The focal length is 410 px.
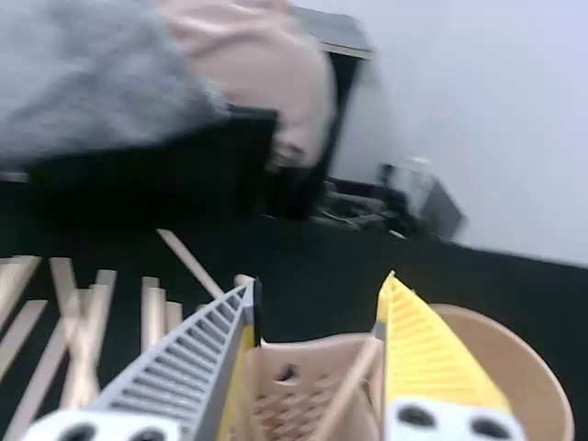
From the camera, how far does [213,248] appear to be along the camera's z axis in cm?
48.1

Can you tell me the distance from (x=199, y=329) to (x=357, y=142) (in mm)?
1385

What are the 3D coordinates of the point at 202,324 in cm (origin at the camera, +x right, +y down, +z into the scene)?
(-2.3, 2.7, 10.7)

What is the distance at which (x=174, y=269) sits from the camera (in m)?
0.444

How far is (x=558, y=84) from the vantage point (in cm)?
86.1

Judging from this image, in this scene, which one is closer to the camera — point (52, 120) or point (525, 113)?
point (52, 120)

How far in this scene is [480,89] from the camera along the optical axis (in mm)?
1075

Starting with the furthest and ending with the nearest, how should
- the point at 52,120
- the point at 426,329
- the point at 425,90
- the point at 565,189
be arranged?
the point at 425,90, the point at 565,189, the point at 52,120, the point at 426,329

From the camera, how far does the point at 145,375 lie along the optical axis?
0.087 metres

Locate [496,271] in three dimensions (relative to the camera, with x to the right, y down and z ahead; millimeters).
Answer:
(263, 67, 540)

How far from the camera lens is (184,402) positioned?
8.2cm

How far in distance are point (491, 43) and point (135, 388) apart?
1.180 meters

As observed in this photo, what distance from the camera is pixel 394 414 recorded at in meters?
0.075

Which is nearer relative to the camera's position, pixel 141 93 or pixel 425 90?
pixel 141 93

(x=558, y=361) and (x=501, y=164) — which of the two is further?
(x=501, y=164)

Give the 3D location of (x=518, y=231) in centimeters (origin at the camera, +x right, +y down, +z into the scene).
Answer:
(52.4, 2.8, 96.9)

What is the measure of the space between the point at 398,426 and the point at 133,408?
0.049 metres

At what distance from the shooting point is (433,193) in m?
1.284

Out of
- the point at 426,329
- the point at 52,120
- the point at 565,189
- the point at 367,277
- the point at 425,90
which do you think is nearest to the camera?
the point at 426,329

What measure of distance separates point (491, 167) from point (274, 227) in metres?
0.749

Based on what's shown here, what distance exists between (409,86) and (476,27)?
0.882 feet

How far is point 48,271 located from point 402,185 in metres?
1.205

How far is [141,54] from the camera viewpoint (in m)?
0.378
